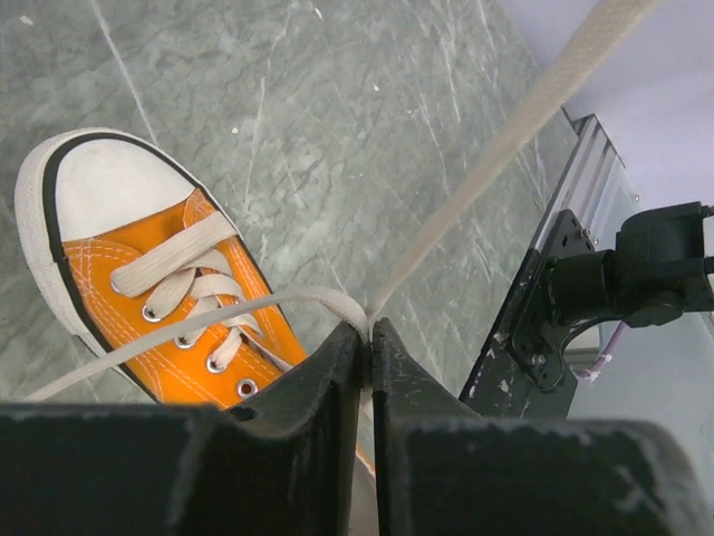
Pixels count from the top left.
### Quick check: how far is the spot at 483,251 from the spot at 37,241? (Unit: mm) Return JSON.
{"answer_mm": 329}

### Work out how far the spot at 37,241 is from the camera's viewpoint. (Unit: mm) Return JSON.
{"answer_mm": 198}

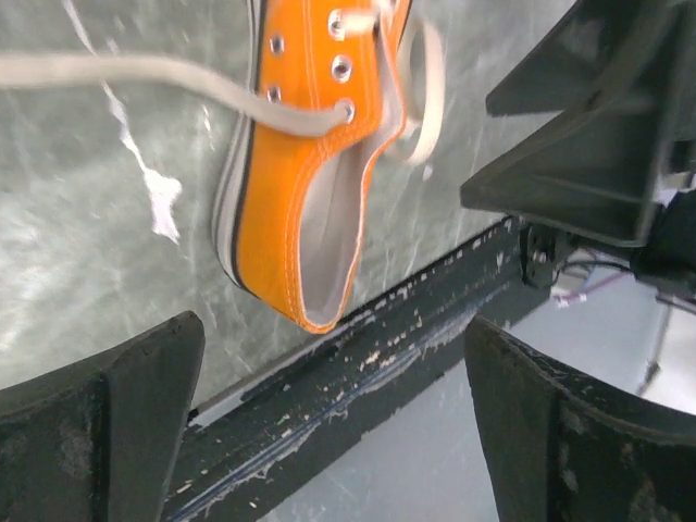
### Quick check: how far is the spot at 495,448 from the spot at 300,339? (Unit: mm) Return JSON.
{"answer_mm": 208}

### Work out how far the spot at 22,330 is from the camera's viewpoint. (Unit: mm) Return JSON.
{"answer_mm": 209}

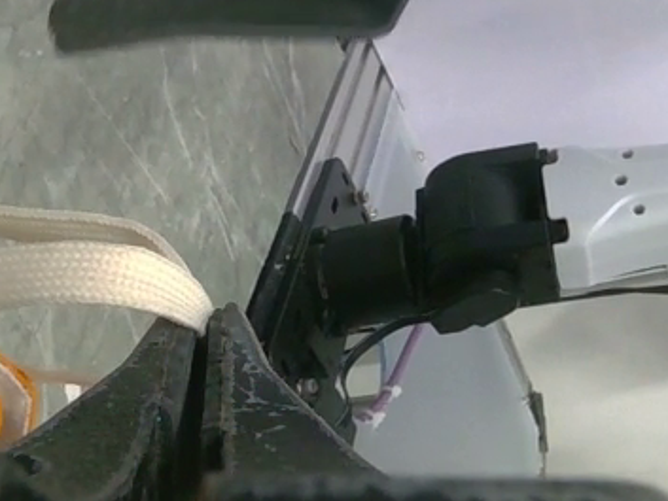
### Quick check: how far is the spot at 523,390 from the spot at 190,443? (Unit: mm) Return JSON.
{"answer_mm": 912}

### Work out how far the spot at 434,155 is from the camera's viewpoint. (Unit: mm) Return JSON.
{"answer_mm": 798}

